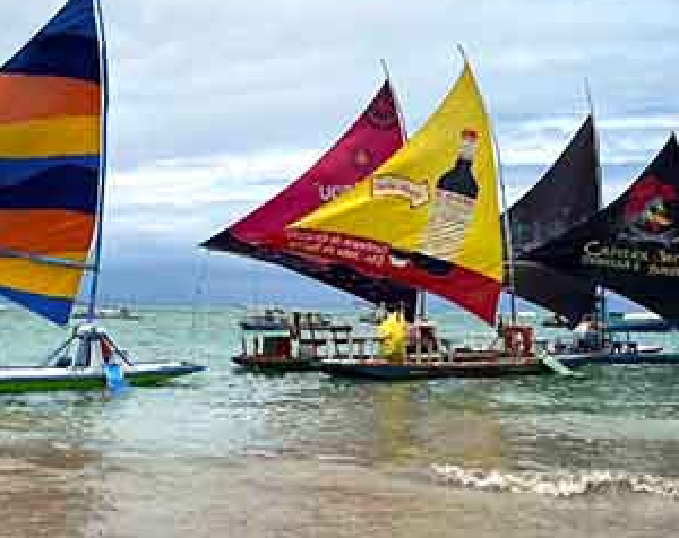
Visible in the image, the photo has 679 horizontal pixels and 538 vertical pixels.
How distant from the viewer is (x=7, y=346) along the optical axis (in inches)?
2778

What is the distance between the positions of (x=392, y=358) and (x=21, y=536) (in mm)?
26230

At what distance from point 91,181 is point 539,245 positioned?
23.7 meters

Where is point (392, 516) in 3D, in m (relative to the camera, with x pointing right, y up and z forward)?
(0.53, -2.46, 12.84)

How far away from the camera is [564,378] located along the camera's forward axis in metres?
41.4

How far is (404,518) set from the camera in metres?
12.7

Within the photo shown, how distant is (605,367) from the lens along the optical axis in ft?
156

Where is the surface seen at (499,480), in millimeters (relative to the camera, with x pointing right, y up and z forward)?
(1924, -2550, 15448)

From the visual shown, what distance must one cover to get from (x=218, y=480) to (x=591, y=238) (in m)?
32.2

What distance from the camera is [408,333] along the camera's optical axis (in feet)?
129

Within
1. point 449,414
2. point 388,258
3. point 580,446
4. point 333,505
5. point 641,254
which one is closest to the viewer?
point 333,505

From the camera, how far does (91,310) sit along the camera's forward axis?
30.5 m

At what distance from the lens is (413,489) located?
1487 cm

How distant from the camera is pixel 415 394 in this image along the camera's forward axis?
33.5 meters

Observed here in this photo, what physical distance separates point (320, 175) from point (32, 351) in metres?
29.0

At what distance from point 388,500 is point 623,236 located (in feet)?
110

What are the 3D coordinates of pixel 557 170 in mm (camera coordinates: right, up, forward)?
(8530, 3845, 49895)

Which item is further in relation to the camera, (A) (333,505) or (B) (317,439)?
(B) (317,439)

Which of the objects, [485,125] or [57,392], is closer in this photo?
[57,392]

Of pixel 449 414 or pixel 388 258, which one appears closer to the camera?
pixel 449 414

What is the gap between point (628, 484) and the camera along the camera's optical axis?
1493 centimetres

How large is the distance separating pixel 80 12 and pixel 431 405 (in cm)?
1188

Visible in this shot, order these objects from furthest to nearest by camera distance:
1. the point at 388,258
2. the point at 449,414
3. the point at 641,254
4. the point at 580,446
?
the point at 641,254
the point at 388,258
the point at 449,414
the point at 580,446
